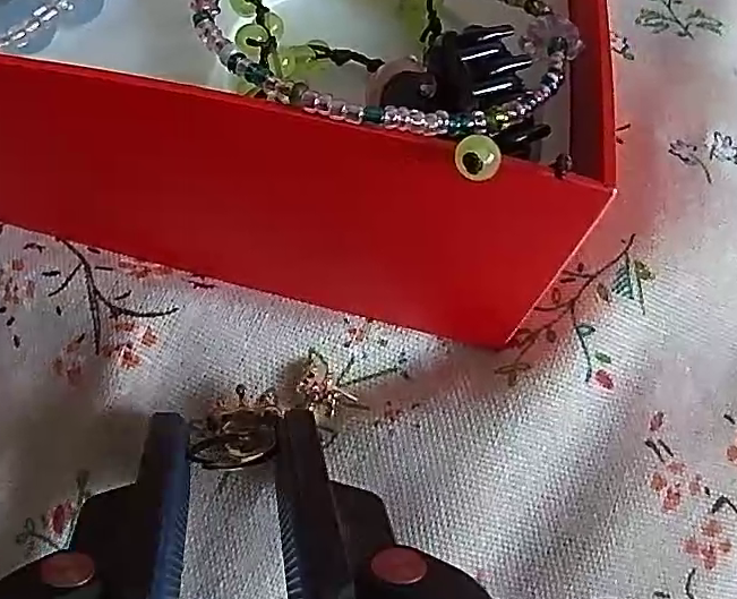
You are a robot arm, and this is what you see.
<question>Could you estimate how far the surface at (425, 203) is from the camera? (Unit: inches)</question>
<answer>4.0 in</answer>
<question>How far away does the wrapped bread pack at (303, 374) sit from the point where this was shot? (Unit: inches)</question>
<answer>wrapped bread pack not found</answer>
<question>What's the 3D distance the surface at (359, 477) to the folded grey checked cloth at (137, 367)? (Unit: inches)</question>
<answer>not in frame</answer>
<question>What's the z-distance of the surface at (438, 545) from the camera? (Unit: inches)</question>
<answer>4.8 in</answer>
<question>Find a red box and give the pixel.</question>
<answer>(213, 196)</answer>
